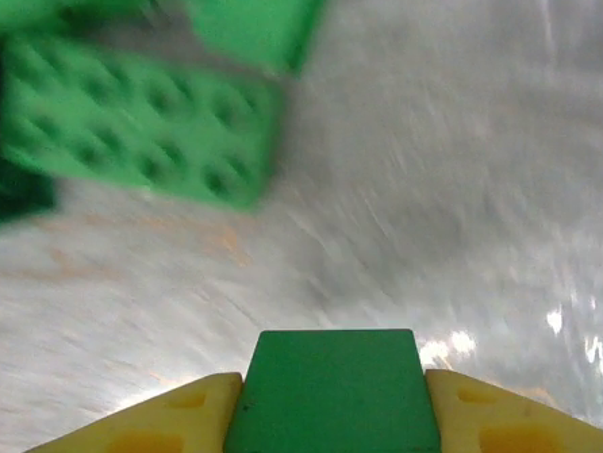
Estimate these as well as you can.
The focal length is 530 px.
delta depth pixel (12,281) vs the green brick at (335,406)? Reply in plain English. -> Something like 80 mm.
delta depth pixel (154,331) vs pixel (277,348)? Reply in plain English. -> Something like 60 mm.
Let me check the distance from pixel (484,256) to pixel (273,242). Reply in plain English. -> Looks like 58 mm.
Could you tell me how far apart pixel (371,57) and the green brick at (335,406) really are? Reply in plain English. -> Approximately 90 mm.
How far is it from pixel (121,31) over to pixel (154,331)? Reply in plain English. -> approx 86 mm
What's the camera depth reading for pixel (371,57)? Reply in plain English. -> Approximately 135 mm.
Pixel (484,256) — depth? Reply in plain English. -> Roughly 143 mm.
